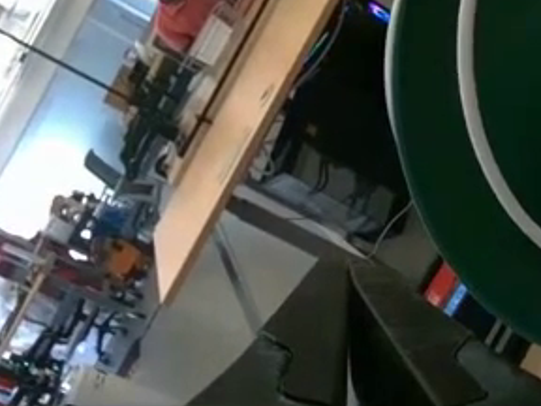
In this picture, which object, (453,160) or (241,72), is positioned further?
(241,72)

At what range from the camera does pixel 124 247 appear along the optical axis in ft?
14.323

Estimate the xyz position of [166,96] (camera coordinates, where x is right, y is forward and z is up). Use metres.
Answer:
(-0.481, 2.826, 0.494)

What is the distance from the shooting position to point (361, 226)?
94.42 inches

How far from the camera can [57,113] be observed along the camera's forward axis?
404.8 centimetres

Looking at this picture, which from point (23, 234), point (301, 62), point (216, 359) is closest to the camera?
point (301, 62)

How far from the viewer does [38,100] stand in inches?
157.85

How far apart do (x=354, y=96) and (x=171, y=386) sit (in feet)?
7.472

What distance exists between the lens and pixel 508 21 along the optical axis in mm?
225

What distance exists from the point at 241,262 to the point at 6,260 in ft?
5.770

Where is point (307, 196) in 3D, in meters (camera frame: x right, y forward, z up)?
(0.141, 2.310, 0.026)

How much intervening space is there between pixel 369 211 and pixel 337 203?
0.130 meters

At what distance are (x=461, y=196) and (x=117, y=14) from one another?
10.176 ft

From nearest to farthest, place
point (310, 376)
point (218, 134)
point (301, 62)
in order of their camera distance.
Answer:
point (310, 376) → point (301, 62) → point (218, 134)

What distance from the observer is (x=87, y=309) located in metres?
4.359

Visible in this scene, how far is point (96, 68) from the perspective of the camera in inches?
123.38

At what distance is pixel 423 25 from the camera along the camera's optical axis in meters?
0.233

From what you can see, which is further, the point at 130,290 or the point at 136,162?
the point at 130,290

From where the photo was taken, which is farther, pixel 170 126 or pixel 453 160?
pixel 170 126

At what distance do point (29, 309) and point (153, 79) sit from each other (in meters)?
2.206

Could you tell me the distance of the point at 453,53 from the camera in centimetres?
23.3

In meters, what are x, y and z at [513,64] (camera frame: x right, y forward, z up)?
(0.093, 0.226, 0.053)

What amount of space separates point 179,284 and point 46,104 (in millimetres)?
2685
